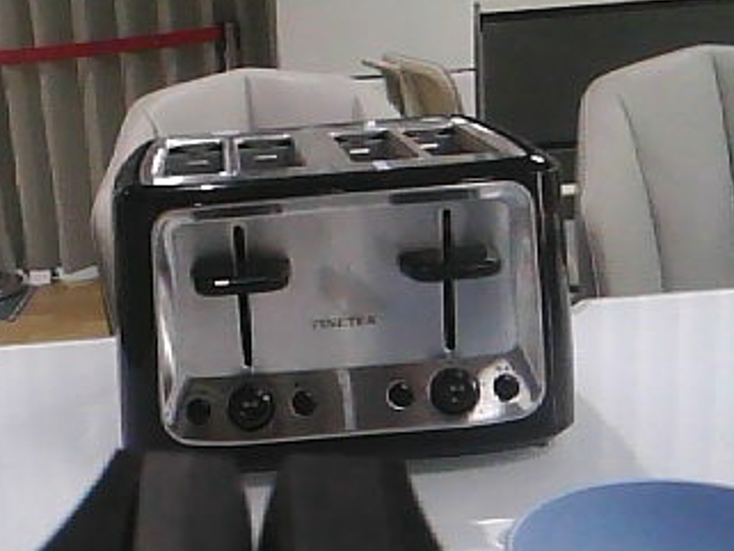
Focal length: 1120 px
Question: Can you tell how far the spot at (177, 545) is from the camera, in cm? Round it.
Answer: 10cm, roughly.

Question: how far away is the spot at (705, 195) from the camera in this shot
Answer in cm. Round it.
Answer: It's 150cm away.

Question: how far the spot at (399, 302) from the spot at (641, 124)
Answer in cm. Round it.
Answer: ~92cm

